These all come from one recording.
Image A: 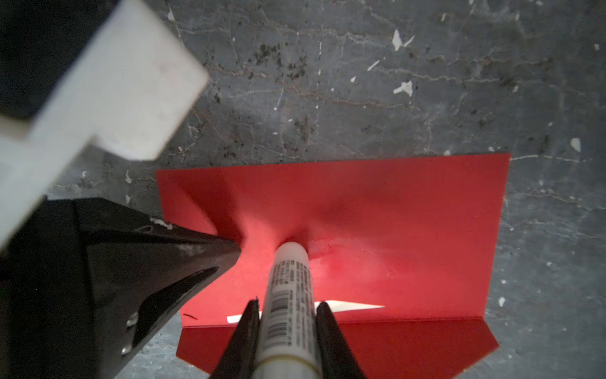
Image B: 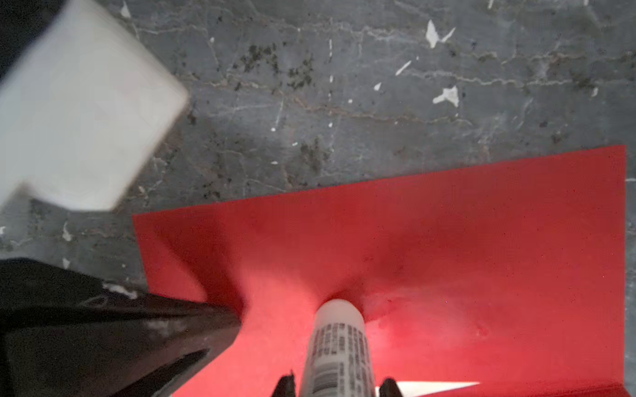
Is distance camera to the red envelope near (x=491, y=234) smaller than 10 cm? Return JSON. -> {"estimate": false}
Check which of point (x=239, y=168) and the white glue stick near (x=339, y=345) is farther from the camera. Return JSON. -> {"estimate": "point (x=239, y=168)"}
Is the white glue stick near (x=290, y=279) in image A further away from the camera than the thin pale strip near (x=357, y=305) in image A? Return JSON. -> {"estimate": false}
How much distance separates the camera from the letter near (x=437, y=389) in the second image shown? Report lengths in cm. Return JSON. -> {"estimate_cm": 14.3}
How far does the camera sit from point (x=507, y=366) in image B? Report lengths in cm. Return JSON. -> {"estimate_cm": 14.0}
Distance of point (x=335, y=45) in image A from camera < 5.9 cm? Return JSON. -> {"estimate": false}
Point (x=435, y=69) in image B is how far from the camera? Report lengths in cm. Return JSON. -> {"estimate_cm": 13.2}
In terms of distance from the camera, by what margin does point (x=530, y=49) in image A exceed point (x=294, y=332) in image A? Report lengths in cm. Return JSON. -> {"estimate_cm": 4.6}
